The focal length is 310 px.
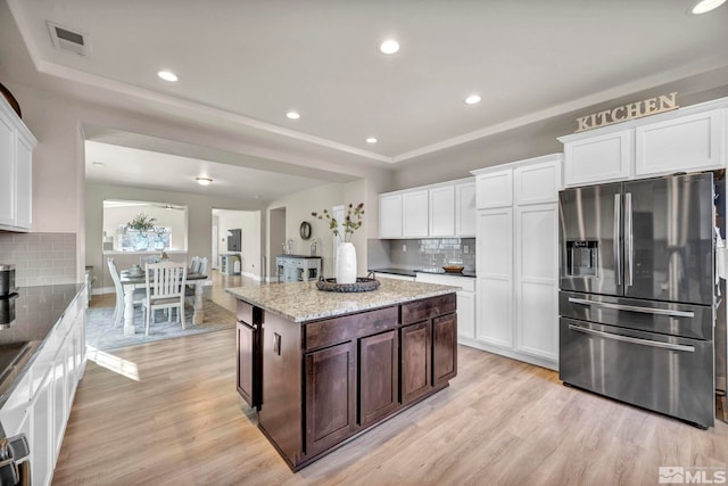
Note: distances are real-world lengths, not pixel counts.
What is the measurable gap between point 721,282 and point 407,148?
344 cm

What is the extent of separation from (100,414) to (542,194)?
4231 mm

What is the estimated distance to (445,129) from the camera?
3758 mm

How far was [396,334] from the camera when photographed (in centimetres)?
220

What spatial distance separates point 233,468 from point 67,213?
2608mm

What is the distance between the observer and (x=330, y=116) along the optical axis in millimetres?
3379

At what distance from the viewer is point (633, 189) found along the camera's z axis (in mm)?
2434

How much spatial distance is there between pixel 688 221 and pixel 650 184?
1.16ft

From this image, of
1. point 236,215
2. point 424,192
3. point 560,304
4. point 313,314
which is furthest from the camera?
point 236,215

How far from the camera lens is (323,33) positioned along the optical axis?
80.6 inches

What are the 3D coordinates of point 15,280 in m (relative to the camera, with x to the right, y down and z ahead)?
(-2.78, 0.30, 2.48)

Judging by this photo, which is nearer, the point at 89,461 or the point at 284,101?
the point at 89,461

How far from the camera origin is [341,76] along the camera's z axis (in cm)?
258

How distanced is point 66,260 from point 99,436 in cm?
157

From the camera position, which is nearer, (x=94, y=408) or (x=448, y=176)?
(x=94, y=408)

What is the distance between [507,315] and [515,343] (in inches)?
11.5

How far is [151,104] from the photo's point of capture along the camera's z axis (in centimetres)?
285

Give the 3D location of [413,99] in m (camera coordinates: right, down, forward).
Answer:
(0.48, -1.38, 2.99)

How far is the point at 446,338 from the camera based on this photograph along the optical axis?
8.63 ft

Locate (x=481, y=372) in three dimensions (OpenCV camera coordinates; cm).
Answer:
(118, 130, 311)

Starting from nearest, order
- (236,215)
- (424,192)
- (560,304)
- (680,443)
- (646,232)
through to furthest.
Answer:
(680,443)
(646,232)
(560,304)
(424,192)
(236,215)

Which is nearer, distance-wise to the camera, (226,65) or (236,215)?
(226,65)

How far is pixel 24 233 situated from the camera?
2584 millimetres
